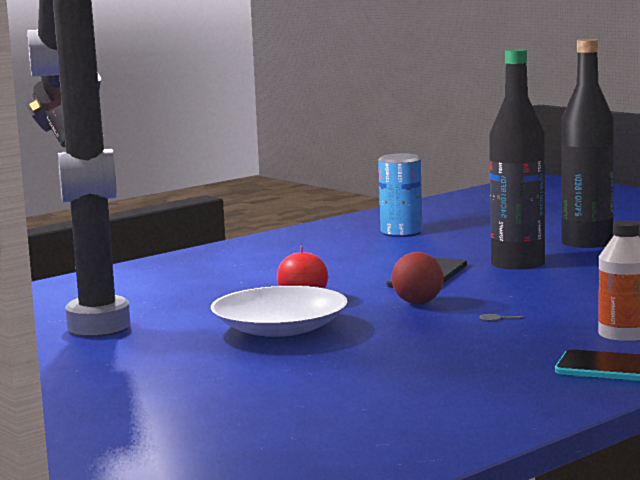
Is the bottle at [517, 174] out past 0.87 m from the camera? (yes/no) Yes.
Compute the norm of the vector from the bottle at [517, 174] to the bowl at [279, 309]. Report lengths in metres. 0.40 m.
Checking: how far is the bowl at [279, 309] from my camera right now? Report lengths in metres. 1.78 m.
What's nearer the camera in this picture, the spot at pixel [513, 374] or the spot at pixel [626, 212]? The spot at pixel [513, 374].
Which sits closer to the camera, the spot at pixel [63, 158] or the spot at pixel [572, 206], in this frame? The spot at pixel [63, 158].
